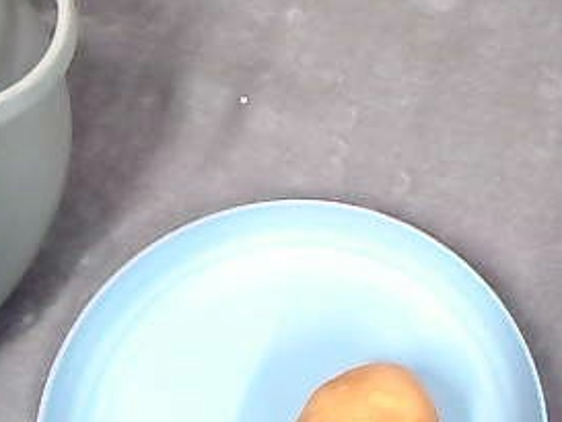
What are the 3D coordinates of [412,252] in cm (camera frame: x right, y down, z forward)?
(5.5, 1.7, 38.9)

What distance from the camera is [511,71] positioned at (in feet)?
1.474

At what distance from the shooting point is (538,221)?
411mm

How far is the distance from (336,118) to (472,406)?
0.154 m

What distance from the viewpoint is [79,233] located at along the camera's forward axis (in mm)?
433

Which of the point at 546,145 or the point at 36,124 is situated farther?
the point at 546,145

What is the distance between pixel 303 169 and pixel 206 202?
0.048m

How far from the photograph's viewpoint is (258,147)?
17.53 inches

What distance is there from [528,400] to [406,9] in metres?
0.212

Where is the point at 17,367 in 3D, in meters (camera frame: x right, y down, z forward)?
(-0.115, 0.069, 0.404)

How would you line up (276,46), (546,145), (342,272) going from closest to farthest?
(342,272), (546,145), (276,46)

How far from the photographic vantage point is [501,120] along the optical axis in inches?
17.21

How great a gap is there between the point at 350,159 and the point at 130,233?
4.27 inches

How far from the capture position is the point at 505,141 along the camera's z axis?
1.418 ft

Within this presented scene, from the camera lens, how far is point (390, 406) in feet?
1.069

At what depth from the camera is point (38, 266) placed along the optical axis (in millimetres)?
426

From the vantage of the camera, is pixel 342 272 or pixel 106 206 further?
pixel 106 206

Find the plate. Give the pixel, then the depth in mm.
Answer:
(167, 398), 383 mm
